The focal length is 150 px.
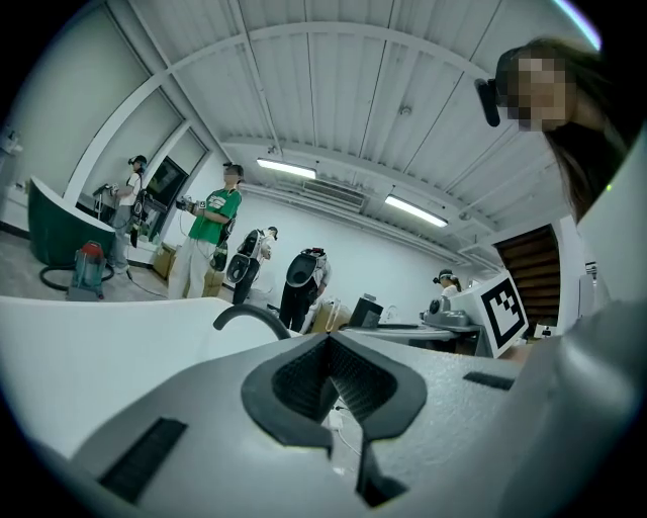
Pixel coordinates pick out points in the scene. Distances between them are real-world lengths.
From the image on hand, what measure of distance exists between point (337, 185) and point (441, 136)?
189.5 cm

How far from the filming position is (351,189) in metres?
2.757

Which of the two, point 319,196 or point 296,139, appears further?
point 319,196

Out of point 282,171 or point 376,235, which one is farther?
point 376,235

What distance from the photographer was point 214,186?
284.5cm

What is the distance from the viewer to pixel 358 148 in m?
1.976

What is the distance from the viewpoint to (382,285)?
3.444 metres

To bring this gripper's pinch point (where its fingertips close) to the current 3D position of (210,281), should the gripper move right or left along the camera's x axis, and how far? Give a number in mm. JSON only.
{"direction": "left", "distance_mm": 1919}

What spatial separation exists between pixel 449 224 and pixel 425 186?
1283 mm

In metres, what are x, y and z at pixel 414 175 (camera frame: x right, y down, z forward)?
(1.410, -1.292, 2.039)

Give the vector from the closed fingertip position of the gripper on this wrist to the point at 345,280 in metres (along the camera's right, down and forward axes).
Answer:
(0.450, 0.486, 3.366)

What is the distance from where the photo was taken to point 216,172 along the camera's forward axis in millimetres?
2725

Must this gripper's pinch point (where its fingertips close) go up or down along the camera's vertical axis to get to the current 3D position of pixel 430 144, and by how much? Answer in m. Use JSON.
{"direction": "up", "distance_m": 1.491}

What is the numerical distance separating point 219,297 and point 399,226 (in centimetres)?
434.2

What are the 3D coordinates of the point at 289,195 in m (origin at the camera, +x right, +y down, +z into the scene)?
(-0.823, -1.424, 3.336)

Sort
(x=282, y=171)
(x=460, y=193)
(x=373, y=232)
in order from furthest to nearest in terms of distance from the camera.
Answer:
(x=373, y=232) > (x=282, y=171) > (x=460, y=193)

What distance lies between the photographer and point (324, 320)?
2.575 m

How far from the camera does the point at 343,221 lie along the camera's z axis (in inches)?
145.51

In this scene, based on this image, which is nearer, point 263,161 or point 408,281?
point 263,161

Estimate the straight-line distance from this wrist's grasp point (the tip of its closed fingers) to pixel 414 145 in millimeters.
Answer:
2407

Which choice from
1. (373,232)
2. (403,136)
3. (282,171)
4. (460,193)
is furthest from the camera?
(373,232)

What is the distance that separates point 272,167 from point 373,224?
7.775 feet

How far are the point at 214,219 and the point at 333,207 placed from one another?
2.470 m

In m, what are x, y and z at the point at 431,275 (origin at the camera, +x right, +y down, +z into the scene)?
(2.715, 0.471, 3.458)

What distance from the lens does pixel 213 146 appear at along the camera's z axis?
91.24 inches

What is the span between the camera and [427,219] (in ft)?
7.668

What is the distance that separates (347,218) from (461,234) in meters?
2.634
